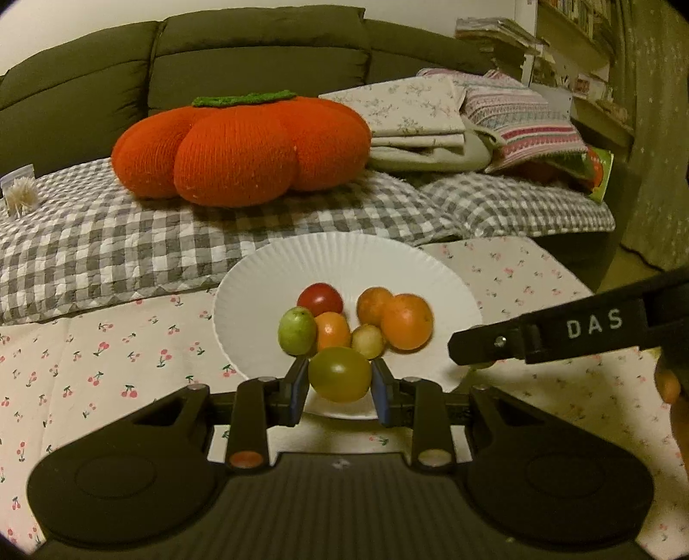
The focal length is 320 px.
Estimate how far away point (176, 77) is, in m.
0.59
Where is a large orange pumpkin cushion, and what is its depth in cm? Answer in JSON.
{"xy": [231, 152], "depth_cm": 27.4}
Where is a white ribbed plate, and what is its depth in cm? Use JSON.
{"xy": [264, 284], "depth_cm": 27.5}
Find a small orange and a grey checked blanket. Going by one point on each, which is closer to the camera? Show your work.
Small orange: pixel (408, 315), depth: about 22.4 cm
Grey checked blanket: pixel (94, 246), depth: about 26.3 cm
Depths: 22.4 < 26.3
Answer: small orange
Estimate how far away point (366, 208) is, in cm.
38.4
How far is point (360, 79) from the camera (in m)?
0.73
